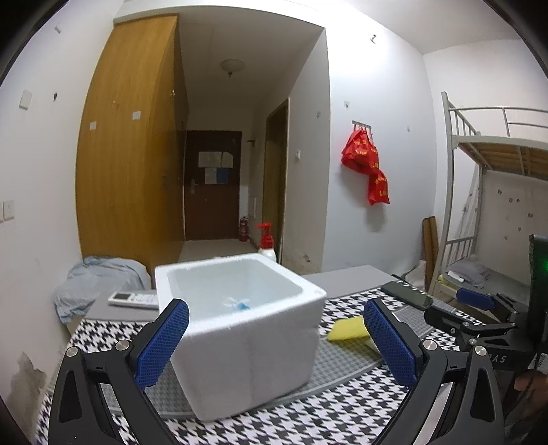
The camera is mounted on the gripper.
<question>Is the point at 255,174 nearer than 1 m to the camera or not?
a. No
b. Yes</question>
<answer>a</answer>
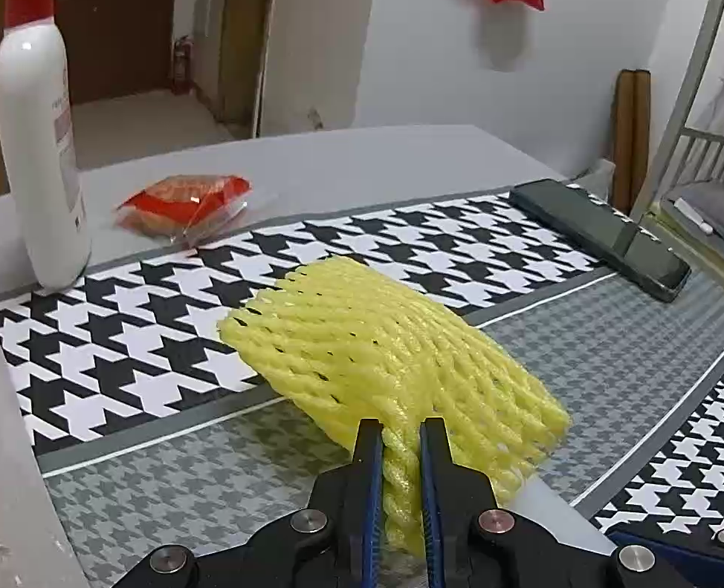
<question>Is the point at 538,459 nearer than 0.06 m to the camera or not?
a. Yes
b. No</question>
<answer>b</answer>
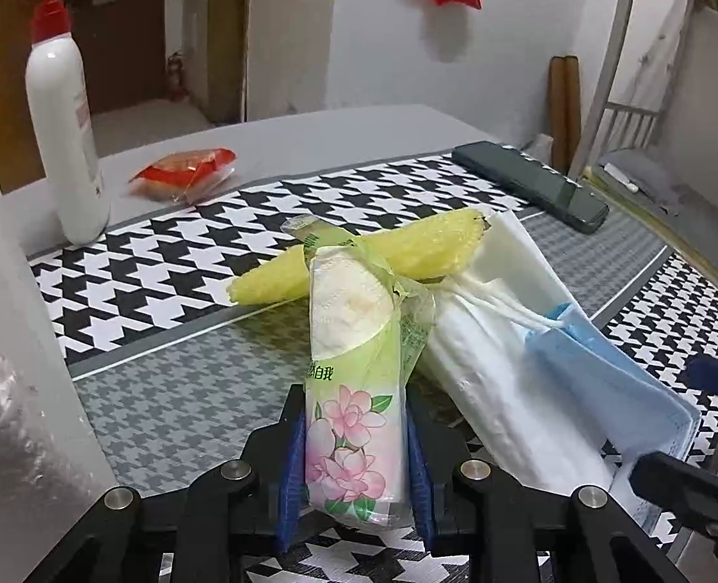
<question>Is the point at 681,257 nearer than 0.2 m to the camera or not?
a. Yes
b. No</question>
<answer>b</answer>
